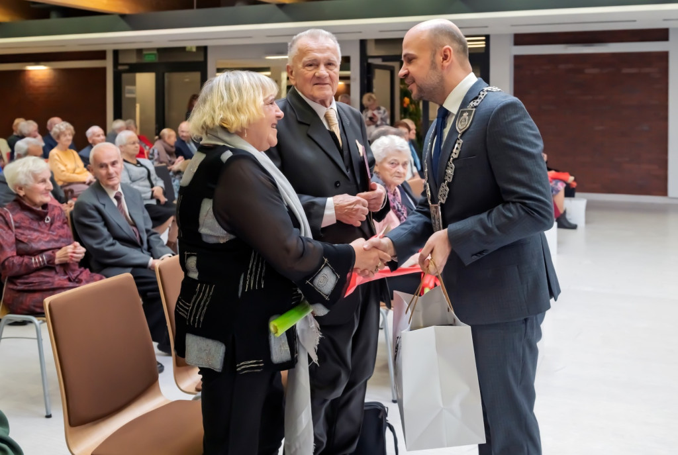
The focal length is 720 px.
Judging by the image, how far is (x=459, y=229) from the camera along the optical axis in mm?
2129

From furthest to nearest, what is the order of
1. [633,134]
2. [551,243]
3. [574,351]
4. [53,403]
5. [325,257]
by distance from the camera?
[633,134], [551,243], [574,351], [53,403], [325,257]

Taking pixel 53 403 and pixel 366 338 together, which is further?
pixel 53 403

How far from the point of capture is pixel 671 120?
13.6 m

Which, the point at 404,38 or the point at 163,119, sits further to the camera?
the point at 163,119

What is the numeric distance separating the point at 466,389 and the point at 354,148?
110cm

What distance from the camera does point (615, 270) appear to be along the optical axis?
7.45 m

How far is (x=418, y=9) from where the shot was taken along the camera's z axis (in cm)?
1024

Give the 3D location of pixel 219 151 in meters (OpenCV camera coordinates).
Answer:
(-0.33, -0.21, 1.99)

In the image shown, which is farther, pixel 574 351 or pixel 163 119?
pixel 163 119

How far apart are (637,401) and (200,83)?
1217 centimetres

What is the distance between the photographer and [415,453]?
3.35 m

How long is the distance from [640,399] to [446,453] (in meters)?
1.37

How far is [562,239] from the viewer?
9.41 metres

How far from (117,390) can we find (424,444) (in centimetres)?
115

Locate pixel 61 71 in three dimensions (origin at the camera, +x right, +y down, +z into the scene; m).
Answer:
(-6.88, -3.87, 17.73)

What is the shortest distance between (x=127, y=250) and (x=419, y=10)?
702 cm

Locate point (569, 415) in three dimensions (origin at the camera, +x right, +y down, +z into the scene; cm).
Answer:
(120, 98, 374)

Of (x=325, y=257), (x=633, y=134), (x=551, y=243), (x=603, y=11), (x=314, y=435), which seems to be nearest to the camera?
(x=325, y=257)

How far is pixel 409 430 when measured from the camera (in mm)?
2049

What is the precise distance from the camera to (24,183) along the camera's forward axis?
422 cm

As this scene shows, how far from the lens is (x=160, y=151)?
10906mm

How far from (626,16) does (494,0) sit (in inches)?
69.5
